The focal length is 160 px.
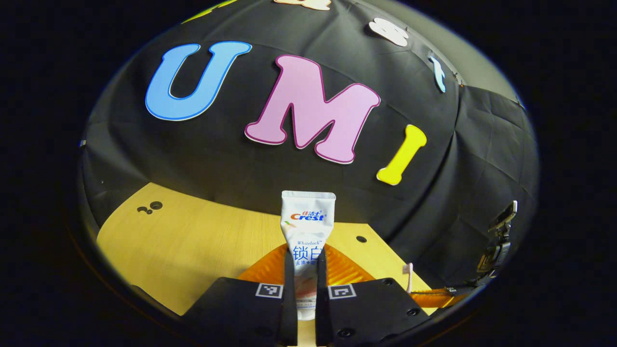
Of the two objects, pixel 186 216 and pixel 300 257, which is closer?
pixel 300 257

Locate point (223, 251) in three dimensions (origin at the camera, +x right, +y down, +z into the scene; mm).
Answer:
(-233, 232, 337)

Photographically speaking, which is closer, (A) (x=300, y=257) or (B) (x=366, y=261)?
(A) (x=300, y=257)

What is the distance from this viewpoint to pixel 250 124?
1.257 feet

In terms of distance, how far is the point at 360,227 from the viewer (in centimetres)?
71.9

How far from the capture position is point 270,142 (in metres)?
0.425

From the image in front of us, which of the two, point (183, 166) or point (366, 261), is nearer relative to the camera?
point (183, 166)

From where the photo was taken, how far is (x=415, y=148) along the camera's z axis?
1.717 ft

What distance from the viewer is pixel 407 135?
485 millimetres

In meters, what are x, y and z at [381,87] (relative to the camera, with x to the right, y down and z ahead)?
(0.240, -0.338, 0.383)

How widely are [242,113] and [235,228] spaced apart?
0.405 m

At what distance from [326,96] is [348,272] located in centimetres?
44.8

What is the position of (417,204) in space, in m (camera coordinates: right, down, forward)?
(0.626, 0.172, 0.707)

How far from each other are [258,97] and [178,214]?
1.614 ft

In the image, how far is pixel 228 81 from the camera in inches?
11.55

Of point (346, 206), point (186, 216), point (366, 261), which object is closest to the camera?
point (186, 216)

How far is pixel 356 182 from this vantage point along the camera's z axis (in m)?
0.574

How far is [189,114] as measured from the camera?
11.97 inches

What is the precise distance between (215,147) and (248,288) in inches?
17.72

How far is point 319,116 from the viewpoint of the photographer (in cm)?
41.2

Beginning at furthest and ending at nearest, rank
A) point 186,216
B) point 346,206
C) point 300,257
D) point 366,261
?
point 346,206
point 366,261
point 186,216
point 300,257

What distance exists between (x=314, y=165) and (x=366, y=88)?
0.336m

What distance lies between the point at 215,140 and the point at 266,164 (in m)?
0.182
